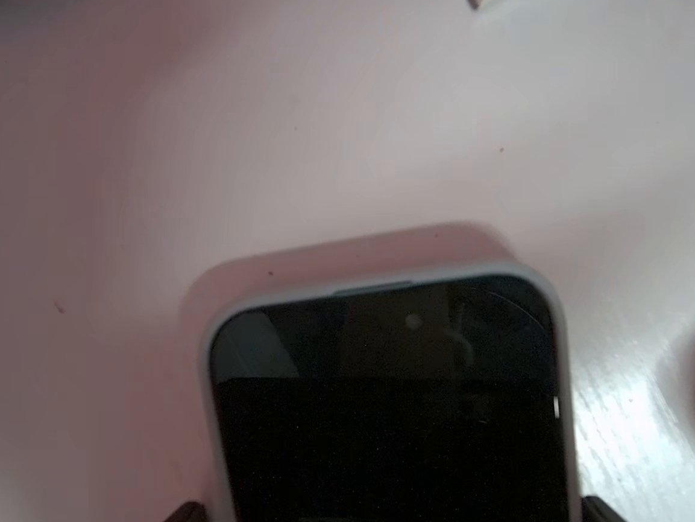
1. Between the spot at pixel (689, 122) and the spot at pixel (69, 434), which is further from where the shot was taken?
The spot at pixel (69, 434)
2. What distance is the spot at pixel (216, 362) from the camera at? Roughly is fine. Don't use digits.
Eight centimetres
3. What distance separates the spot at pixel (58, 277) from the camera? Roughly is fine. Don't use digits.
Ten centimetres
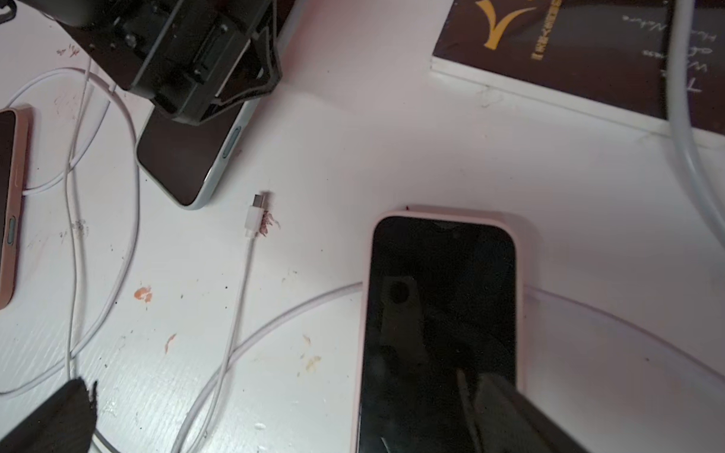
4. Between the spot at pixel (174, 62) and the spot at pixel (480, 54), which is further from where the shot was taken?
The spot at pixel (480, 54)
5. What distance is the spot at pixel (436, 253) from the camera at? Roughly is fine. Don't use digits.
Twenty-two centimetres
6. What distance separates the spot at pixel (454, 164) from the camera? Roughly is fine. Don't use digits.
Twenty-five centimetres
